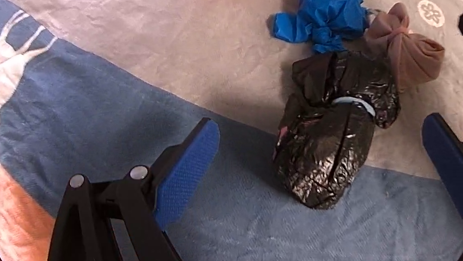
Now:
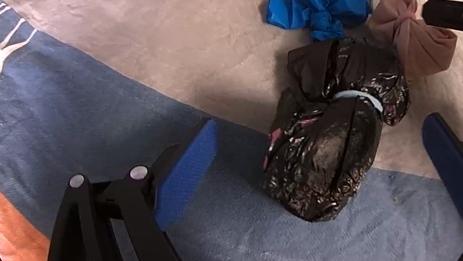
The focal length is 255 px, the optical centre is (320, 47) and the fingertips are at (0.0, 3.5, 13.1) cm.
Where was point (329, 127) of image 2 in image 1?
[328, 128]
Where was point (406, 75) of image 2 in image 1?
[398, 83]
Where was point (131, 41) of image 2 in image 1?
[151, 51]
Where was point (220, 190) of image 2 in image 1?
[232, 182]
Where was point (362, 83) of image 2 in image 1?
[357, 91]
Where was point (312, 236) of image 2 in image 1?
[313, 223]
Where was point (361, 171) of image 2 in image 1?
[355, 166]
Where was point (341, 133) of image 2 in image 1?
[337, 133]
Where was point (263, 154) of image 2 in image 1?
[271, 148]
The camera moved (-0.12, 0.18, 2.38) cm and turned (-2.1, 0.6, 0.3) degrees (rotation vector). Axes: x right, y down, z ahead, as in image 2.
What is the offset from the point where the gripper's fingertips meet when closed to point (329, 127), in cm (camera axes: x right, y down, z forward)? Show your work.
Same point in image 1: (328, 128)
Lens distortion: small
With the camera's turn undone = (328, 128) rotated by (2.1, -0.6, -0.3) degrees = (326, 118)
Shift in y = 118 − 127 = -9 px, too small to triangulate
Estimated depth ≈ 11.8 cm
Right of the camera = (x − centre x) × depth ÷ focal length = (329 − 320) × 11.8 ÷ 255 = 0.4 cm
Down from the camera = (y − centre y) × depth ÷ focal length = (127 − 47) × 11.8 ÷ 255 = 3.7 cm
Offset = (right, down, depth) − fingertips = (0.4, 3.7, 11.8) − (0.0, 3.5, 13.1) = (0.4, 0.2, -1.3) cm
Would closing now pinch that exact spot? yes
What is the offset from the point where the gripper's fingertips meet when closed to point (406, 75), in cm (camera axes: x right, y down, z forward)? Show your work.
Same point in image 1: (398, 83)
Lens distortion: small
With the camera's turn undone = (398, 83) rotated by (2.1, -0.6, -0.3) degrees = (395, 73)
Shift in x = 395 − 406 = -11 px
Pixels from centre = 395 − 320 = 75 px
Depth = (focal length × move right − pixels from centre × move ahead) ÷ shift = (255 × (-0.12) − 75 × 2.38) ÷ (-11) = (-30.6 − 178.5) ÷ (-11) = -209.1 ÷ (-11) = 19.0 cm
Right of the camera ≈ 6.7 cm
Down from the camera ≈ 2.2 cm
Offset = (right, down, depth) − fingertips = (6.7, 2.2, 19.0) − (0.0, 3.5, 13.1) = (6.7, -1.3, 5.9) cm
Would closing now pinch that exact spot? no
